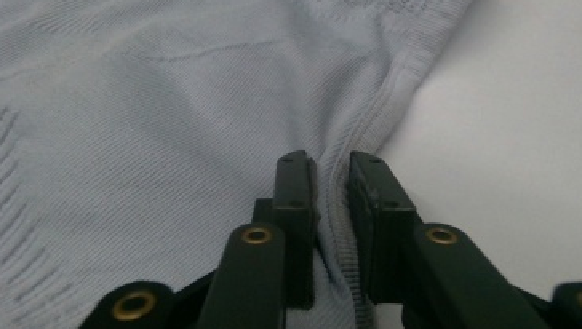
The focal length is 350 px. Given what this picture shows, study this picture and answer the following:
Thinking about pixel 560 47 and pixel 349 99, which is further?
pixel 560 47

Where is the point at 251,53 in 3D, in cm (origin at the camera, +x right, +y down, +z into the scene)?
(-1.6, -4.5, 14.0)

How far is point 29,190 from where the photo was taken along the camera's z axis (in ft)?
0.367

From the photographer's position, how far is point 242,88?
12.9cm

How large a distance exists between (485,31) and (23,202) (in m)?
0.189

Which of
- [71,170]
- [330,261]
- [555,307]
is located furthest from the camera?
[71,170]

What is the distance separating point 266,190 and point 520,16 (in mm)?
145

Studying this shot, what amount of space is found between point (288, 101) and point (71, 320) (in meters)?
0.088

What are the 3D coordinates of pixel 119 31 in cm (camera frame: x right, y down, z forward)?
(-8.1, -6.3, 16.4)

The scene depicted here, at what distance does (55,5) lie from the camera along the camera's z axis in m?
0.177

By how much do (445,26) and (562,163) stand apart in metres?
0.064

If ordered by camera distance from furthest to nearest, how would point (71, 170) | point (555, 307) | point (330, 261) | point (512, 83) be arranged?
point (512, 83) → point (71, 170) → point (330, 261) → point (555, 307)

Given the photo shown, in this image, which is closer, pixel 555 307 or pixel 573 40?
pixel 555 307

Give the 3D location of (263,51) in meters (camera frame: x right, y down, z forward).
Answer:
(-0.011, -0.045, 0.140)

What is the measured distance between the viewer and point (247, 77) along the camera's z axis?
133 millimetres

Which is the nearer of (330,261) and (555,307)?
(555,307)

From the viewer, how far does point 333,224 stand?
0.089m

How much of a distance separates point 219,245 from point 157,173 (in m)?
0.031

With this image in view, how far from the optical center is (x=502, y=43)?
0.146 meters

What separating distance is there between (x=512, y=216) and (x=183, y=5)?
6.50 inches

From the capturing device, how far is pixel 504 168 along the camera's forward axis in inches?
4.67

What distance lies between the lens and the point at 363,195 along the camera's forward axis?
0.263 feet

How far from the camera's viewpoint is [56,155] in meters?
0.119
